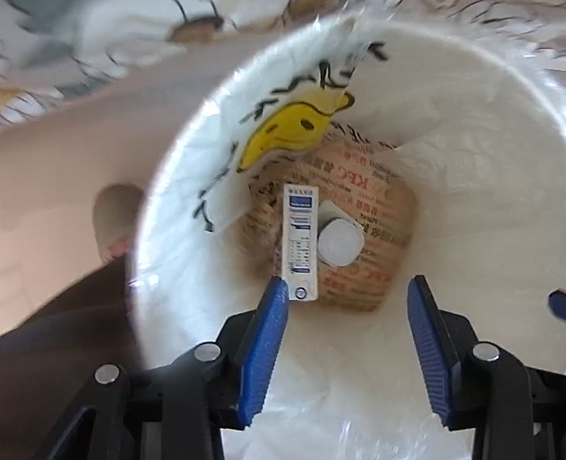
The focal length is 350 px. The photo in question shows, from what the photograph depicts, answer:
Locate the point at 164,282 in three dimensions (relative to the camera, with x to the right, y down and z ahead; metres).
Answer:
(-0.054, 0.024, 0.151)

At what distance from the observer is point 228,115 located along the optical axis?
147 millimetres

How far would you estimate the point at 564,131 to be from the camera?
127 mm

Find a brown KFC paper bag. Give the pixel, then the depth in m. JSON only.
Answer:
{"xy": [376, 187], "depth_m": 0.399}

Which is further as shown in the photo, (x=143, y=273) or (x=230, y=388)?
(x=143, y=273)

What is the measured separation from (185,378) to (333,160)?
34.4 cm

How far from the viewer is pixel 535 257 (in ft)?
0.614

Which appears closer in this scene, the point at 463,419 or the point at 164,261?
the point at 463,419

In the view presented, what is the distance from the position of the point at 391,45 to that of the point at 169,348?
0.561 ft

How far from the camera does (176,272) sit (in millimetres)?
165

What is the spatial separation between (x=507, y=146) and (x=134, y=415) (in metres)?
0.221

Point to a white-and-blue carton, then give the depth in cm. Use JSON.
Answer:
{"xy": [300, 244], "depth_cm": 35.9}

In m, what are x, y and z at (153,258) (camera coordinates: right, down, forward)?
(-0.055, 0.013, 0.140)

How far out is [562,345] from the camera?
0.157m

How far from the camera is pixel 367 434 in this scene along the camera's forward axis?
0.173m

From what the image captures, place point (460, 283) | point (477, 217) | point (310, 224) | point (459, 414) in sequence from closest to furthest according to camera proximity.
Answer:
point (459, 414) → point (477, 217) → point (460, 283) → point (310, 224)

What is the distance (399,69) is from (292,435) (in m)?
0.208

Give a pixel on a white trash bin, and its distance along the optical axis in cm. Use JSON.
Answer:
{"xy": [490, 176], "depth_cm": 20.9}

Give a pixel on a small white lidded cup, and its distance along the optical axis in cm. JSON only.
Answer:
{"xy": [340, 245], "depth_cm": 35.8}

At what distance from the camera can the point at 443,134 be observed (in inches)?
8.63

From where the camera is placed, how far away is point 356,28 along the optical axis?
12.5cm
